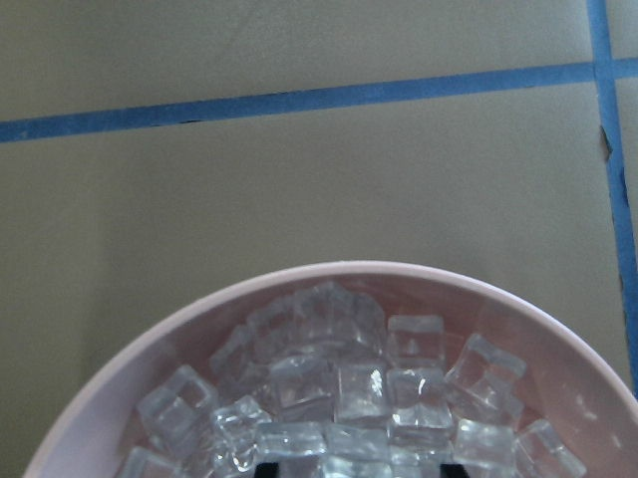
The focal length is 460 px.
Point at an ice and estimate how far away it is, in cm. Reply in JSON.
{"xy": [415, 336], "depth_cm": 18.1}
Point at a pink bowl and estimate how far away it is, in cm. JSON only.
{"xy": [568, 383], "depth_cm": 15.6}
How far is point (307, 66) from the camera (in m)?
0.23
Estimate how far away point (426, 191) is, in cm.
23.2
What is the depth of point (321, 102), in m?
0.23
